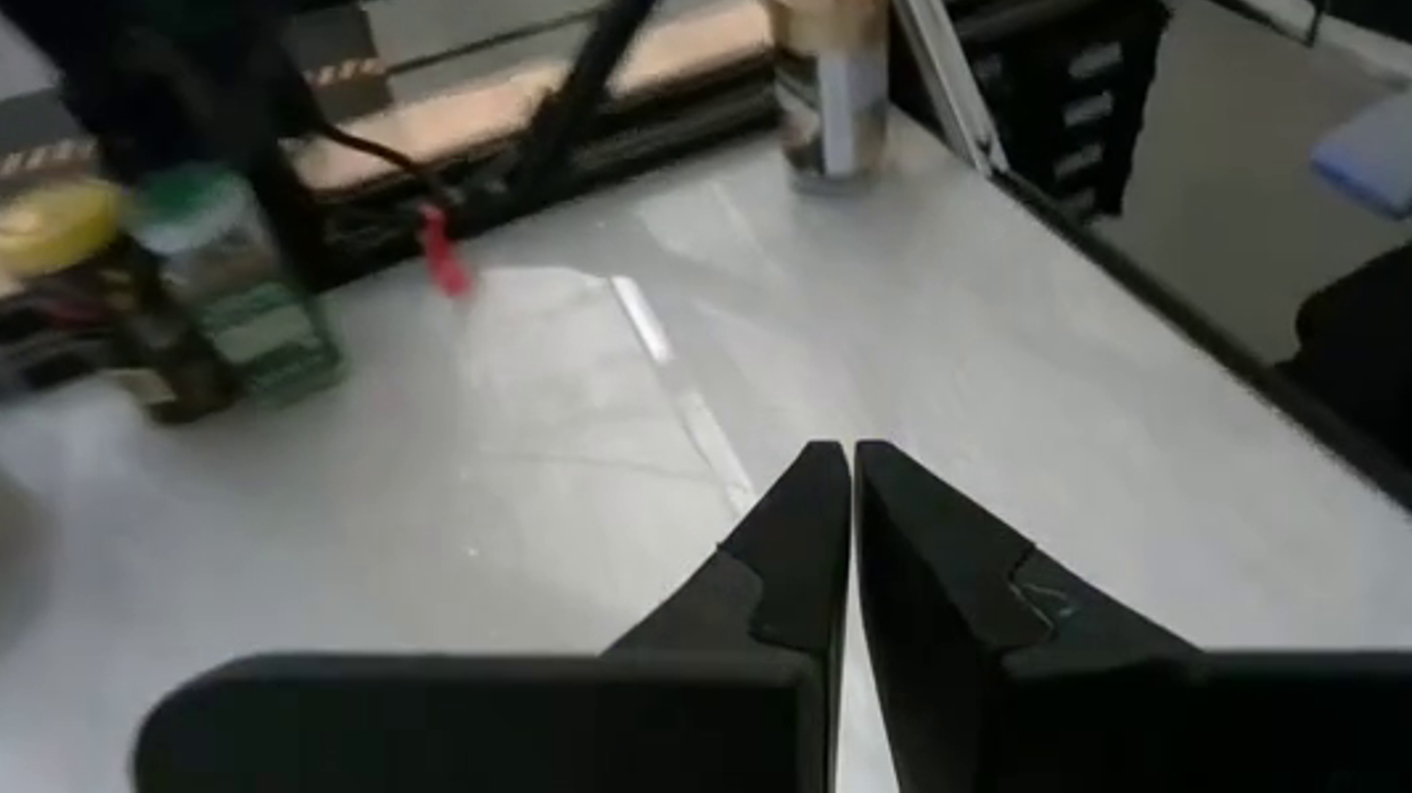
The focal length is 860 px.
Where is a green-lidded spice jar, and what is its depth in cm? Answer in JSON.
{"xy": [196, 223], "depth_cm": 33.0}
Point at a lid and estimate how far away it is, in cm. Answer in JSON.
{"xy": [51, 226], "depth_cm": 32.3}
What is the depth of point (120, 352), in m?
0.357
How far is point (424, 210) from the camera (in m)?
0.460
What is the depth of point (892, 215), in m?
0.455
